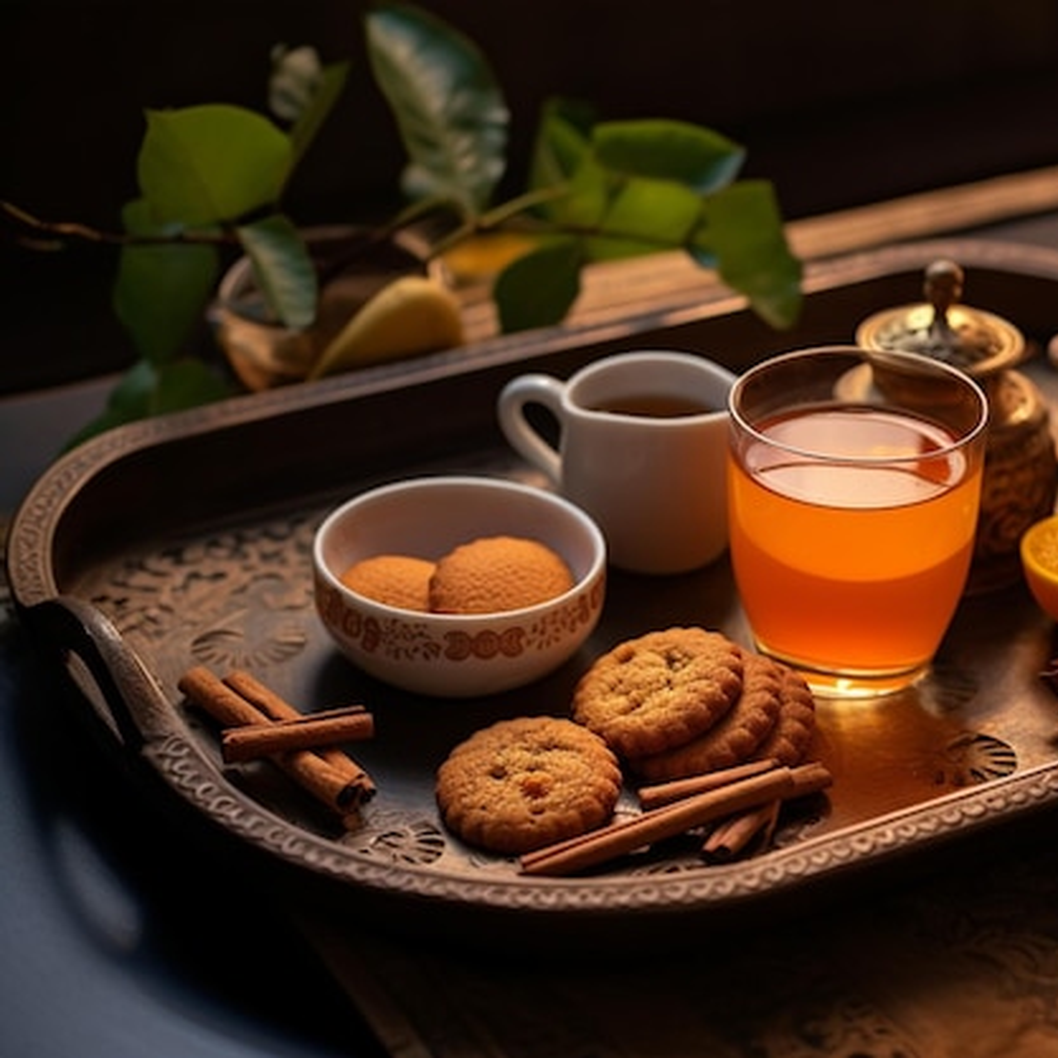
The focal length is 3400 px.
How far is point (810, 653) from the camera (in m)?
0.963
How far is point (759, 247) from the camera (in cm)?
110.1
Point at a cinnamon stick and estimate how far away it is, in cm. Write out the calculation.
Location: (676, 820)
Opposite edges: (518, 868), (825, 770)
Size in the image = √((825 - 518)² + (868 - 770)²) = 322 px
Real size ≈ 8.4 cm
Depth = focal length · real size / size in the image = 3400 · 8.4 / 322 = 88.7 cm
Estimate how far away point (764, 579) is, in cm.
95.4
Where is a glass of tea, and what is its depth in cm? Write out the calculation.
Location: (853, 511)
Opposite edges: (846, 696), (858, 348)
Size in the image = √((858 - 846)² + (696 - 348)²) = 348 px
Real size ≈ 9.7 cm
Depth = focal length · real size / size in the image = 3400 · 9.7 / 348 = 94.8 cm
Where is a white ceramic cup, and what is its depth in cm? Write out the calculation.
Location: (635, 452)
Opposite edges: (544, 374), (726, 546)
Size in the image = √((726 - 544)² + (546 - 374)²) = 250 px
Real size ≈ 7.4 cm
Depth = focal length · real size / size in the image = 3400 · 7.4 / 250 = 100.6 cm
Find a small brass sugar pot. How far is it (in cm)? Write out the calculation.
Location: (1005, 412)
Opposite edges: (932, 262), (1018, 579)
Size in the image = √((1018 - 932)² + (579 - 262)²) = 328 px
Real size ≈ 9.6 cm
Depth = focal length · real size / size in the image = 3400 · 9.6 / 328 = 99.5 cm
